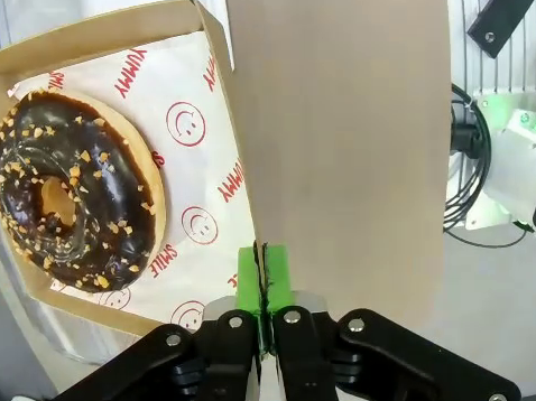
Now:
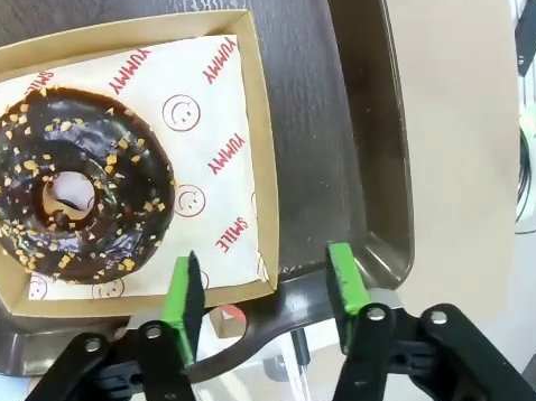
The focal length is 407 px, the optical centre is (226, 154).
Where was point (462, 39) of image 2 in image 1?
out of view
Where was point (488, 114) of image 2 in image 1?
[402, 72]
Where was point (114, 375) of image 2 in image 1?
on the gripper
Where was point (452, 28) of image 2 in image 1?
out of view
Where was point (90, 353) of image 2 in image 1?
on the gripper
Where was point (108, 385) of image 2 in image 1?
on the gripper
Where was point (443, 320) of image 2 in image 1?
on the gripper
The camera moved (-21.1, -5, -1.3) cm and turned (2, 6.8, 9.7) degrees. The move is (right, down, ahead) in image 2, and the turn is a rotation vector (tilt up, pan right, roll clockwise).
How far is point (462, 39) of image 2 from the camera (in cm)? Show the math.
Same point in image 1: out of view, so can't triangulate
Depth: about 41.4 cm
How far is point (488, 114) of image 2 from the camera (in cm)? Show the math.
Same point in image 1: (402, 72)
Lens distortion: too large to triangulate
Depth: about 44.7 cm
